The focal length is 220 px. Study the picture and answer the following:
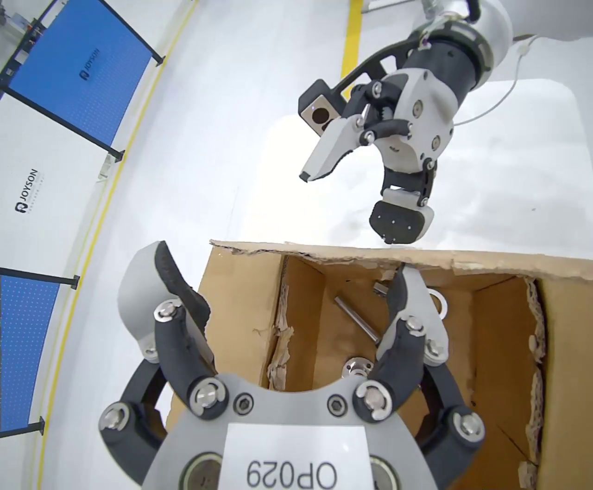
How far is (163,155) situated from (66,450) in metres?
2.613

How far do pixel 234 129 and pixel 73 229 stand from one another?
1.914m

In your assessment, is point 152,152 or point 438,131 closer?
point 438,131

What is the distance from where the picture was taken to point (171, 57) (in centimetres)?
268.3

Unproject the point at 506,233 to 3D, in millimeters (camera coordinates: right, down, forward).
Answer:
(312, -24, 299)

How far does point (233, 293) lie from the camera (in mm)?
280

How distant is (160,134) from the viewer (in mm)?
2173

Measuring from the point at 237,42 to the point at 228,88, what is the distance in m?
0.641

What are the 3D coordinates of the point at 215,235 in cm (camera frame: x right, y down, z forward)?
(-47.3, -9.3, 145.2)

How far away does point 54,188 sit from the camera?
1.928m

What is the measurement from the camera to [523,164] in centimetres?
31.0

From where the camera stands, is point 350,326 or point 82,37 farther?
point 82,37

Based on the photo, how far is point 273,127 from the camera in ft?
1.870

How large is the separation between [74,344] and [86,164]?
1741mm

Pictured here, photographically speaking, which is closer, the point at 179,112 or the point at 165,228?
the point at 165,228

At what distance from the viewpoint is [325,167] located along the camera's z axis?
145 millimetres

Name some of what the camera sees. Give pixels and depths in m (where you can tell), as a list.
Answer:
- white ring (438, 302)
- flanged fitting (356, 366): 0.327 m
- steel rod (358, 320): 0.343 m

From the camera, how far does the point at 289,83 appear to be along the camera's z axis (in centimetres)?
155.5
